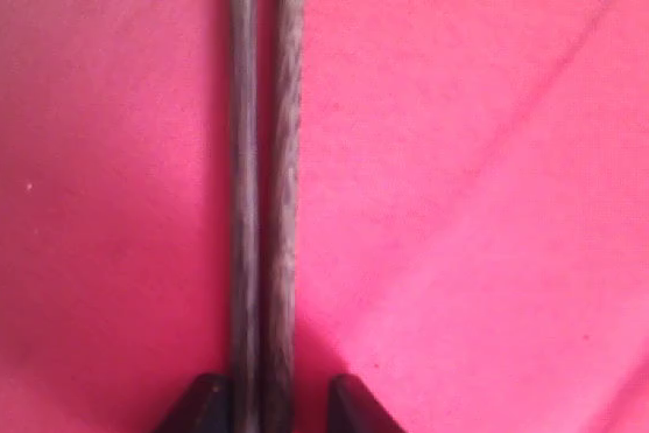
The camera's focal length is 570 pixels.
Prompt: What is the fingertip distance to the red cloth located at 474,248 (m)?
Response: 0.053 metres.

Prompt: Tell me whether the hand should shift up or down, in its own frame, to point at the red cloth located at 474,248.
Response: Up.

